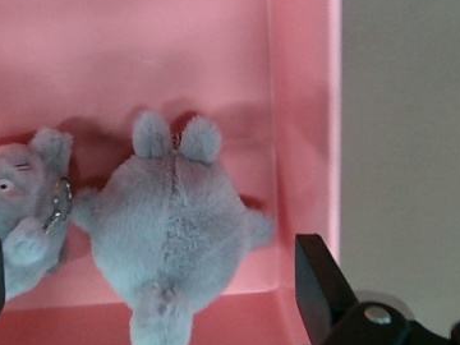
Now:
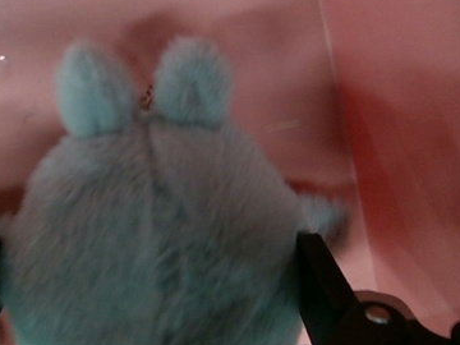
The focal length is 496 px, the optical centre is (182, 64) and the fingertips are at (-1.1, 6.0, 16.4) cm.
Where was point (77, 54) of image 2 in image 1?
[147, 117]
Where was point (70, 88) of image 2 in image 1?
[141, 133]
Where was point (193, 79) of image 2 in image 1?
[201, 140]
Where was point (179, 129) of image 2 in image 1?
[189, 163]
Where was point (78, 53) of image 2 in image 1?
[148, 117]
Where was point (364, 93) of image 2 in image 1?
[286, 160]
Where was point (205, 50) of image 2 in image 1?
[209, 126]
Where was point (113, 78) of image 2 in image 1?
[162, 132]
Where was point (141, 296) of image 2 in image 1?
[157, 236]
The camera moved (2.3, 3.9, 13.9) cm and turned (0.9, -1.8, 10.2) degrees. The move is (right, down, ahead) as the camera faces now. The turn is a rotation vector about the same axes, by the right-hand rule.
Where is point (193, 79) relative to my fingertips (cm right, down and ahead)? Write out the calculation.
Match in image 1: (201, 140)
Lens distortion: small
With the camera's turn undone = (201, 140) rotated by (-0.9, 1.8, -10.2) degrees = (231, 142)
Parallax in y = 142 - 79 = 63 px
Pixels from centre = 142 - 64 = 78 px
Depth = (focal length * move down - pixels from centre * move ahead) / parallax = (496 * 3.9 - 78 * 13.9) / 63 = (1934.4 - 1084.2) / 63 = 850.2 / 63 = 13.5 cm
Right of the camera = (x - centre x) * depth / focal length = (193 - 182) * 13.5 / 496 = 0.3 cm
Down from the camera = (y - centre y) * depth / focal length = (79 - 64) * 13.5 / 496 = 0.4 cm
Offset = (right, down, depth) - fingertips = (0.3, 0.4, 13.5) - (-1.1, 6.0, 16.4) = (1.4, -5.6, -2.9) cm
Between the fingers? no
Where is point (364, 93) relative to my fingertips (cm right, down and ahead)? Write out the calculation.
Match in image 1: (286, 160)
Lens distortion: small
With the camera's turn undone = (286, 160) rotated by (-0.9, 1.8, -10.2) degrees = (319, 147)
Parallax in y = 147 - 93 = 54 px
Pixels from centre = 147 - 64 = 83 px
Depth = (focal length * move down - pixels from centre * move ahead) / parallax = (496 * 3.9 - 83 * 13.9) / 54 = (1934.4 - 1153.7) / 54 = 780.7 / 54 = 14.5 cm
Right of the camera = (x - centre x) * depth / focal length = (364 - 182) * 14.5 / 496 = 5.3 cm
Down from the camera = (y - centre y) * depth / focal length = (93 - 64) * 14.5 / 496 = 0.8 cm
Offset = (right, down, depth) - fingertips = (5.3, 0.8, 14.5) - (-1.1, 6.0, 16.4) = (6.4, -5.2, -1.9) cm
Between the fingers? no
